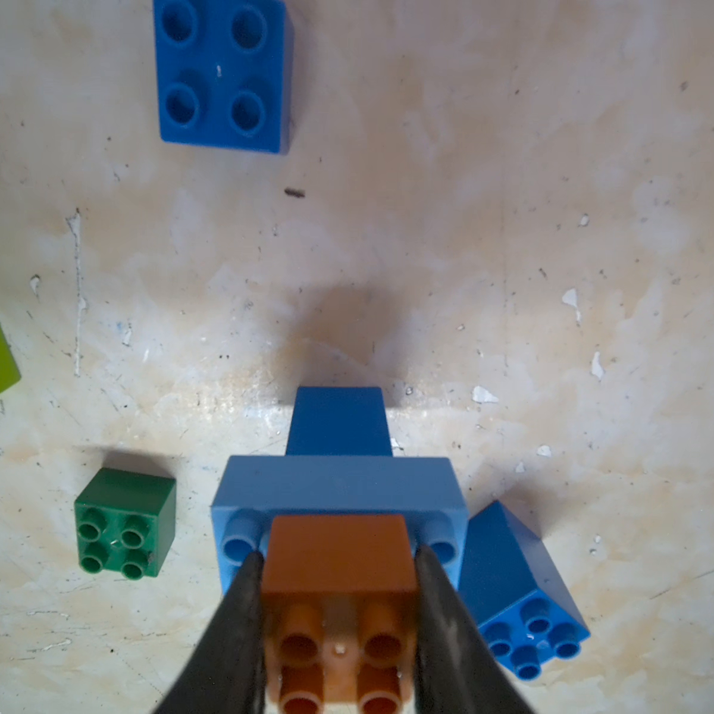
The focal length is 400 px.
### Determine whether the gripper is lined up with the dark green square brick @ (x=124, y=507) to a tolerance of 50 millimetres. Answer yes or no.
no

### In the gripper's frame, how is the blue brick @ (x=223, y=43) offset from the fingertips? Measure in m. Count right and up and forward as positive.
(-0.028, 0.105, 0.055)

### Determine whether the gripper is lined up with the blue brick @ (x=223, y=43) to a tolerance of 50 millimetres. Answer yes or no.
no

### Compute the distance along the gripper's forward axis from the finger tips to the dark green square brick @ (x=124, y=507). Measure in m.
0.047

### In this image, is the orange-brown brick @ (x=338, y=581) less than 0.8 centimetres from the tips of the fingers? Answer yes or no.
no

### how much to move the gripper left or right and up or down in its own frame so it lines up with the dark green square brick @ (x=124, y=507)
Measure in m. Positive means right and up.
(-0.081, -0.032)

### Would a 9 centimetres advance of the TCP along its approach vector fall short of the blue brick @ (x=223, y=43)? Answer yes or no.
no

